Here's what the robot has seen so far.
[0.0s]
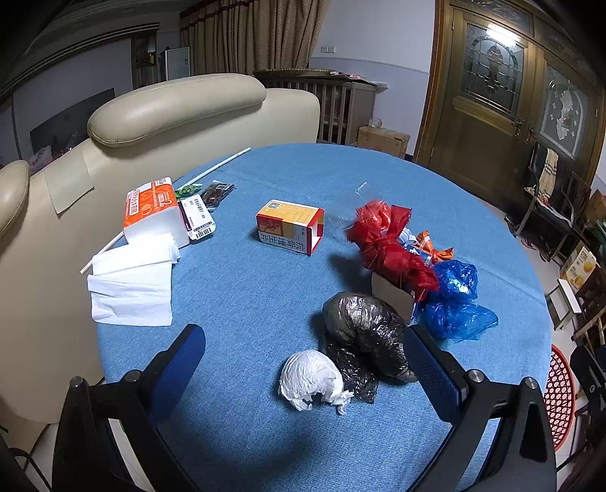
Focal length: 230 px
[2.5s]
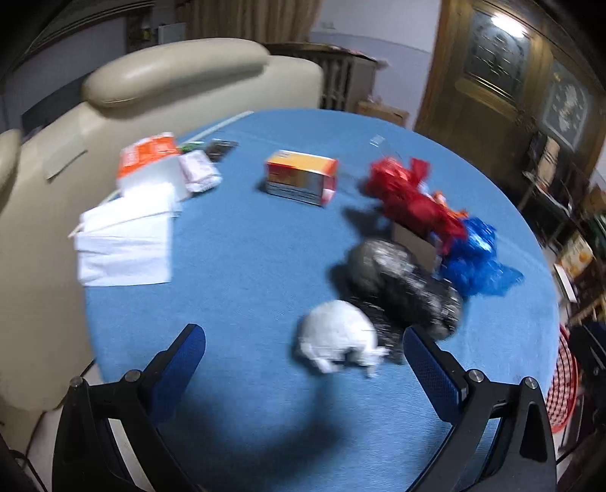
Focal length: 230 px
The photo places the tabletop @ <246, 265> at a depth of 22.4 cm.
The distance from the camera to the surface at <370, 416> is 14.1 cm.
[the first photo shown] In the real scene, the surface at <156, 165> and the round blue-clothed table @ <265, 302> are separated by 45.3 cm, point to point.
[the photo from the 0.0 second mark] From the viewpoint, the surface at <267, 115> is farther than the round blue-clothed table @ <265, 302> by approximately 39.7 cm.
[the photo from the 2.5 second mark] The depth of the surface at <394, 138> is 51.0 cm.
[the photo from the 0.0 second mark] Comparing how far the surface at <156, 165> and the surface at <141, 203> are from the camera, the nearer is the surface at <141, 203>.
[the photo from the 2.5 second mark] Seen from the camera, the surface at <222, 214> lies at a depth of 27.2 cm.
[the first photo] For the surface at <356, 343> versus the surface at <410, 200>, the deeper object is the surface at <410, 200>.
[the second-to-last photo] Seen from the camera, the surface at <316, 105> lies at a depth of 83.5 cm.
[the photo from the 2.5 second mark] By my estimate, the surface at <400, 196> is 21.2 cm from the camera.
